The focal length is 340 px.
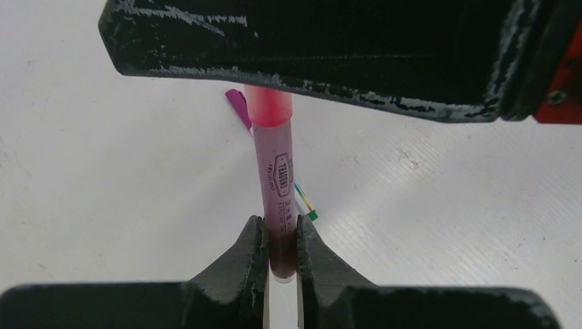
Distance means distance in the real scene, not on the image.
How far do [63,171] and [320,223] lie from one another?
246 millimetres

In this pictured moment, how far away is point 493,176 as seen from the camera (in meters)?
0.297

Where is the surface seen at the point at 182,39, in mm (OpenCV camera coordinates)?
(-22, -25, 70)

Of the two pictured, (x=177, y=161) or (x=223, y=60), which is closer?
(x=223, y=60)

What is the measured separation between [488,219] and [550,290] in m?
0.074

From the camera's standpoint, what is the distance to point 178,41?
70mm

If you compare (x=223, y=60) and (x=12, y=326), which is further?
(x=223, y=60)

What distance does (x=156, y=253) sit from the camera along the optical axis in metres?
0.298

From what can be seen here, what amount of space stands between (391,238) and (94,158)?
282mm

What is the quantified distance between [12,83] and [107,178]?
14.6 centimetres

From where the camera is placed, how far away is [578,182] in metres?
0.293

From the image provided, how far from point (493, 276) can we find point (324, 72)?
29.1 centimetres

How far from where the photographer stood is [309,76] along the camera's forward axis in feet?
0.217

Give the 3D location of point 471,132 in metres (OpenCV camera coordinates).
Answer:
(0.161, -0.028, 0.306)

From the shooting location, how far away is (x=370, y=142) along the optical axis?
309mm

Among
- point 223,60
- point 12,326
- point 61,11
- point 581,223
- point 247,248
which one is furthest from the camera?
point 61,11

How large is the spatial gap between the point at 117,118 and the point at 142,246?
0.125 metres

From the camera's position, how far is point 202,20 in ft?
0.218

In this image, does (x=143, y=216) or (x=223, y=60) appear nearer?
(x=223, y=60)

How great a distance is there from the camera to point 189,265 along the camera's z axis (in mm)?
294

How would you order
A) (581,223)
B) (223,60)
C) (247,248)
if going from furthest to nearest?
(581,223) → (247,248) → (223,60)

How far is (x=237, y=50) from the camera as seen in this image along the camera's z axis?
6.9 centimetres

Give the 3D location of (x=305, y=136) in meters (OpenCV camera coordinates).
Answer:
(0.013, -0.025, 0.312)
